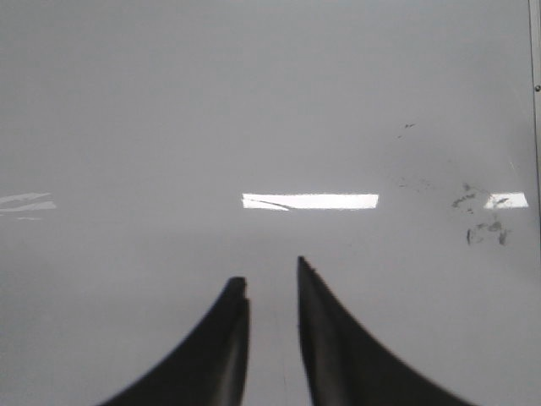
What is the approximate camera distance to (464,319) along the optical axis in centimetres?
39.3

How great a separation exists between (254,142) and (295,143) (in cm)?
4.0

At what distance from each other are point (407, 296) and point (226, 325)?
347mm

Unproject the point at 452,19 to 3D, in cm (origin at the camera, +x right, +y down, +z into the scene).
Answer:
(18.4, -17.4, 41.9)

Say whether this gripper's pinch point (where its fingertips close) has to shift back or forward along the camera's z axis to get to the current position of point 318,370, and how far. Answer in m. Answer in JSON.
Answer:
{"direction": "back", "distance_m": 0.031}

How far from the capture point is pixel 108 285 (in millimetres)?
403

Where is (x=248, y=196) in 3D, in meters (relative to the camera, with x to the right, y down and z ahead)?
(-0.018, 0.003, 0.407)

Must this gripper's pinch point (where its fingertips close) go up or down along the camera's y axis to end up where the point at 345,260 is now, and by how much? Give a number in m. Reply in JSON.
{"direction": "down", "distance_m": 0.032}

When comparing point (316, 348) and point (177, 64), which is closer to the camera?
point (316, 348)

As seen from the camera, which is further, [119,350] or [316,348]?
[119,350]

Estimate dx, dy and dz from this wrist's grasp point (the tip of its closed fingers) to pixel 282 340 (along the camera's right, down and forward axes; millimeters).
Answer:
(11, 107, 277)

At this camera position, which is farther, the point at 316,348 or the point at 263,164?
the point at 263,164

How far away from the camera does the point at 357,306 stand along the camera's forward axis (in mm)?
396

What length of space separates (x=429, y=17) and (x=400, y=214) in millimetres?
200

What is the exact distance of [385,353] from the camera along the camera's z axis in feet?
0.250

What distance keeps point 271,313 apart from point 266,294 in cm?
1.8

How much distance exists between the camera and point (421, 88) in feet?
1.358

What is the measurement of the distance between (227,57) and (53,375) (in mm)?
352

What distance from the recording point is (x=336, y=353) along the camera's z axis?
0.075 m

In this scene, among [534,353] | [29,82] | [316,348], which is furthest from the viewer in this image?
[29,82]

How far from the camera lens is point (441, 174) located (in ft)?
1.333

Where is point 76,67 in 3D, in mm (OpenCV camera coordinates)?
(-191, -126, 419)

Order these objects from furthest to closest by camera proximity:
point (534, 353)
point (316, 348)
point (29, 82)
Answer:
point (29, 82), point (534, 353), point (316, 348)

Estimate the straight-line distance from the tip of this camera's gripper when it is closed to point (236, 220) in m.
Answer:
0.291

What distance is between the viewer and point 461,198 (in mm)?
404

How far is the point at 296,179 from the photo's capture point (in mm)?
408

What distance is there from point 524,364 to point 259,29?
408mm
